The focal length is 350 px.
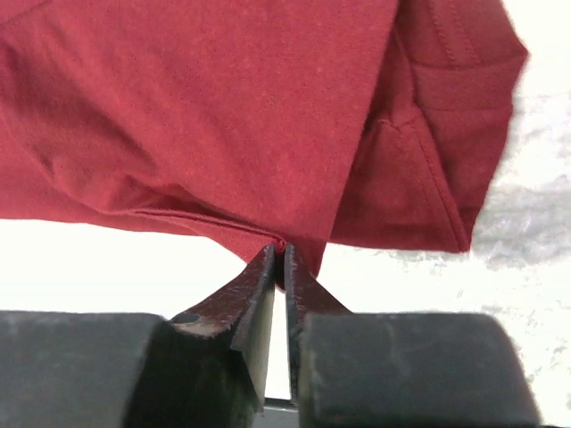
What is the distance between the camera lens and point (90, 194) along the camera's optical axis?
20.9 cm

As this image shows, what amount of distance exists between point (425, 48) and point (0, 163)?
0.264 m

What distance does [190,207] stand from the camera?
195 millimetres

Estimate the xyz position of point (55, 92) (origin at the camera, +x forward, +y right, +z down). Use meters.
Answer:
(0.198, -0.135, -0.069)

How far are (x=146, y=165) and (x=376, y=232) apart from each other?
131 millimetres

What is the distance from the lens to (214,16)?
16.2 cm

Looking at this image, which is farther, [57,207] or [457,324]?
[57,207]

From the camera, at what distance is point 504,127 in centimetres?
15.3

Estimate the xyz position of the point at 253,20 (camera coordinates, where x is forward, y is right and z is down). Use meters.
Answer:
(0.159, -0.018, -0.087)

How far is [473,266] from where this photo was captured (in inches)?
7.08

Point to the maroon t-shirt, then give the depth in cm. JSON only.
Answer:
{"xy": [224, 108], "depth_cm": 17.5}

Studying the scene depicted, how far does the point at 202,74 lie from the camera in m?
0.173

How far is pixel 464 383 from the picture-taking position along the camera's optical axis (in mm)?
30

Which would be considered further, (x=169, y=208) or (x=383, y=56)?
(x=169, y=208)

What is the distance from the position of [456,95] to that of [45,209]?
0.257m

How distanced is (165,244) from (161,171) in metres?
0.057

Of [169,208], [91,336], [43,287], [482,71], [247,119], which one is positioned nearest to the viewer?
[91,336]

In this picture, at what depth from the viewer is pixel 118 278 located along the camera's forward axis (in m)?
0.248
